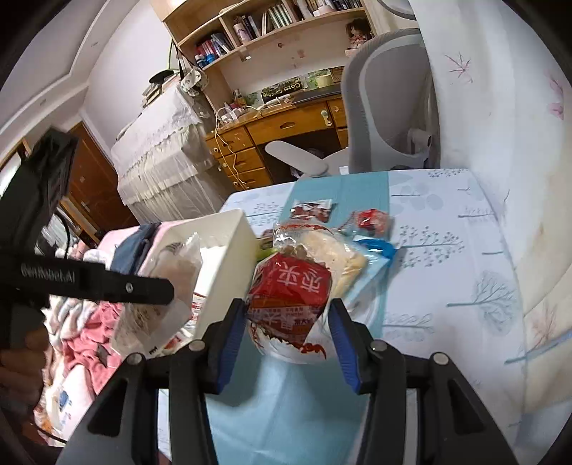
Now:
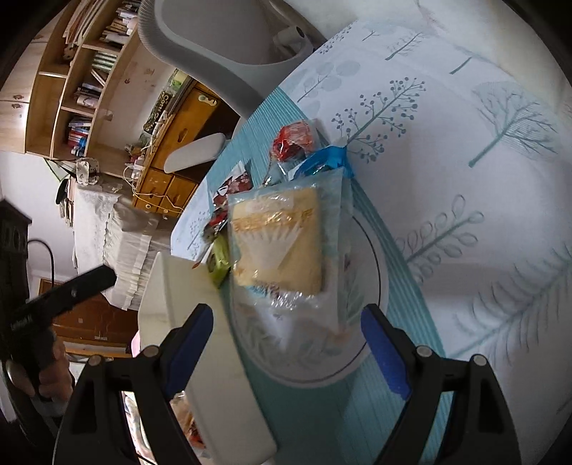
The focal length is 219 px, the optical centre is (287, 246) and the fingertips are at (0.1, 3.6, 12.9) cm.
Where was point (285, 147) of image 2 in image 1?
[367, 222]
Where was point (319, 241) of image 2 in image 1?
[349, 285]
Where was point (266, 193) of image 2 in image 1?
[339, 238]
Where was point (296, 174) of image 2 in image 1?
[361, 240]
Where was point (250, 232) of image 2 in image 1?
[314, 250]
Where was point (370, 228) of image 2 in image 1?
[378, 298]
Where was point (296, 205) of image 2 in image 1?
[352, 259]
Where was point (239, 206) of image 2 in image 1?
[319, 232]
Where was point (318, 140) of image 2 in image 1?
[386, 232]
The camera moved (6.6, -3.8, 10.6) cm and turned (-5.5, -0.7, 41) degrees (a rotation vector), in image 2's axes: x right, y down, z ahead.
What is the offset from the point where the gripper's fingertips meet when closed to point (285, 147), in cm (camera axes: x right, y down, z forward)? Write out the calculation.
Same point in image 1: (367, 222)
Lens distortion: too large to triangulate
Estimated depth ≈ 21.4 cm
Right of the camera ≈ -0.2 cm
Down from the camera ≈ -10.4 cm
Offset = (right, down, depth) - fingertips = (-0.2, -10.4, 21.4) - (0.1, 3.6, 12.9) = (-0.3, -14.0, 8.5) cm
Between the fingers? no
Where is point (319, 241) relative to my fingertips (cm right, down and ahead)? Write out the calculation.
Same point in image 1: (349, 285)
Lens distortion: too large to triangulate
Estimated depth ≈ 17.9 cm
Right of the camera = (x - centre x) * depth / focal length = (319 - 287) * 17.9 / 219 = 2.6 cm
Down from the camera = (y - centre y) * depth / focal length = (241 - 246) * 17.9 / 219 = -0.4 cm
Offset = (right, down, depth) - fingertips = (2.6, -0.4, 17.9) - (0.1, 3.6, 12.9) = (2.5, -4.0, 5.0) cm
Between the fingers? no
